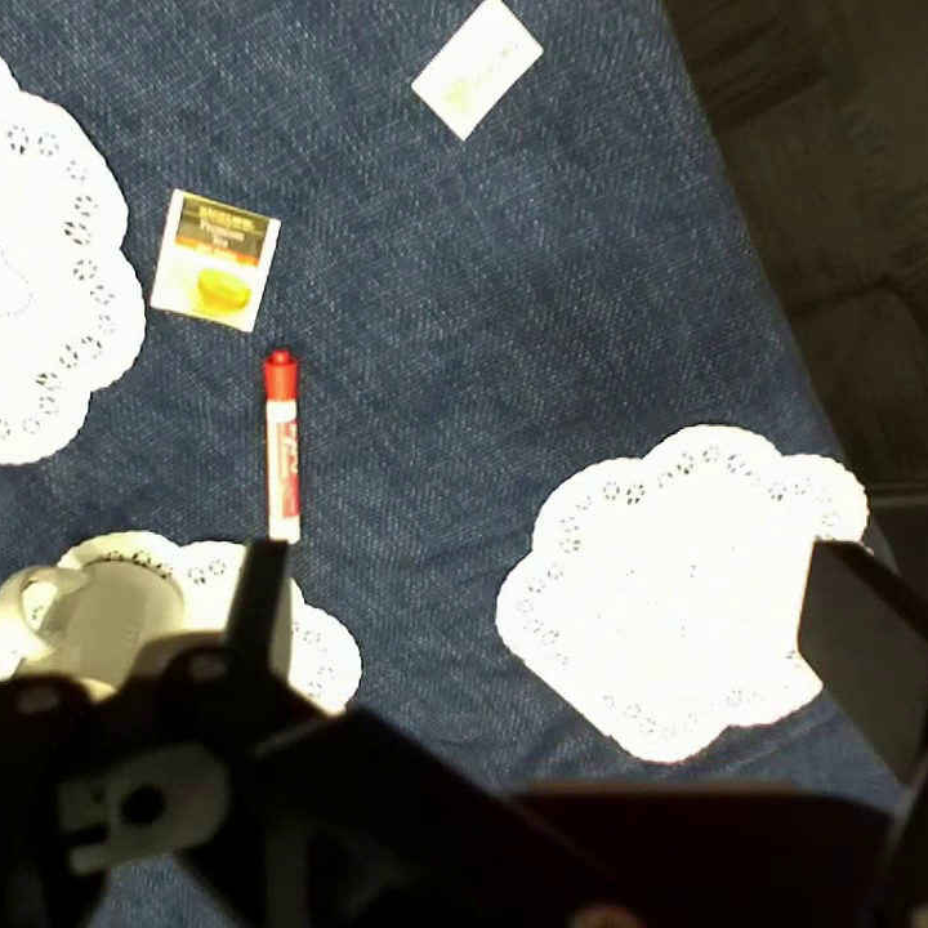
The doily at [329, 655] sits 63.2 cm from the camera.
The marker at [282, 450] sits 55.1 cm from the camera.
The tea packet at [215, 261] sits 51.0 cm from the camera.
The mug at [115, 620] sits 52.8 cm from the camera.
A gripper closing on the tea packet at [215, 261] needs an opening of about 5.7 cm.
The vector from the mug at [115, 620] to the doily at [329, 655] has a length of 16.0 cm.
